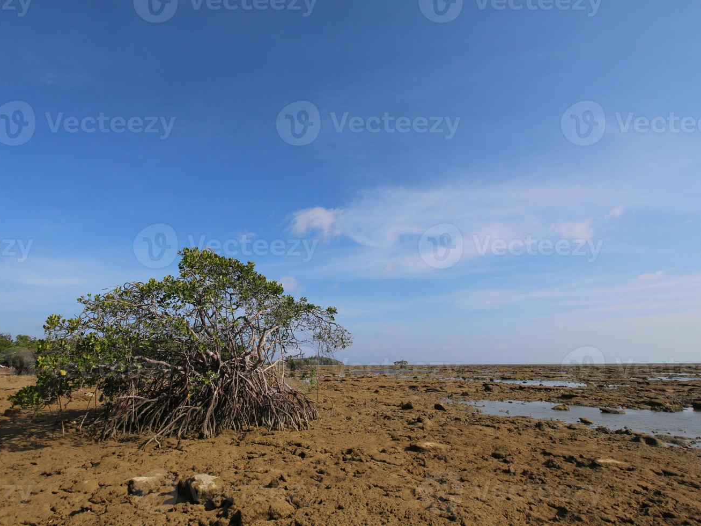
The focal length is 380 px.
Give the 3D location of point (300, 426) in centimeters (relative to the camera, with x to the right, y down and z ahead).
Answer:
(-130, 418, 958)

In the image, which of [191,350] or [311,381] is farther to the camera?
[311,381]

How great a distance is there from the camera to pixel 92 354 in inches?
282

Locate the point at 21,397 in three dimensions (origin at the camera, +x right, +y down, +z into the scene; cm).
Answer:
(-602, 248, 665)

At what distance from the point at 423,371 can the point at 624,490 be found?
3945cm

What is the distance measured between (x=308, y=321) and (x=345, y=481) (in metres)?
5.51

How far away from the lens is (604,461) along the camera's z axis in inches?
286

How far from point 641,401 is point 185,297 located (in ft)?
56.8

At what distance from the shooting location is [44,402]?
7177mm

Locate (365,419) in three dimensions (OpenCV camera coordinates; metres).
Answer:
(0.41, 4.62, 11.10)

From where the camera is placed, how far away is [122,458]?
6.92 meters

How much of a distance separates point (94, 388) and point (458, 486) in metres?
15.6

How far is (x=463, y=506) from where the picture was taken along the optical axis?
520cm

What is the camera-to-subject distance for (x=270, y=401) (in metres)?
9.26

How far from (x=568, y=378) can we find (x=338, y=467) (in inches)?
1121

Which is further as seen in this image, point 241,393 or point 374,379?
point 374,379

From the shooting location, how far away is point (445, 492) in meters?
5.65

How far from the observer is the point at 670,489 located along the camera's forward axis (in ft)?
20.0

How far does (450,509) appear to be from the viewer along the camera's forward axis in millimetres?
5107

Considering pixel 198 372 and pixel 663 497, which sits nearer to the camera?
pixel 663 497

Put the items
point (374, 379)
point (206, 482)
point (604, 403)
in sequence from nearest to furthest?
point (206, 482)
point (604, 403)
point (374, 379)

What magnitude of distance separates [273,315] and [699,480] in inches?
357

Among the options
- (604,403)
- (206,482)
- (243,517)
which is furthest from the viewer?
(604,403)
